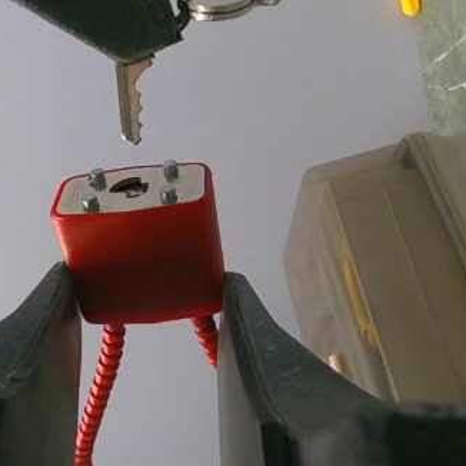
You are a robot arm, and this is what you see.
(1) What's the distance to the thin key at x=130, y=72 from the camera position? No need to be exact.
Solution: approximately 12 centimeters
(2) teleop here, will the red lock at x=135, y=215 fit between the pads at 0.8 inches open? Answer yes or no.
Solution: no
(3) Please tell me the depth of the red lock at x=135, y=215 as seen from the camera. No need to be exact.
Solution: approximately 12 centimeters
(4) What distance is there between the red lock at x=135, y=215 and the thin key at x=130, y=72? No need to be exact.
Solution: approximately 3 centimeters
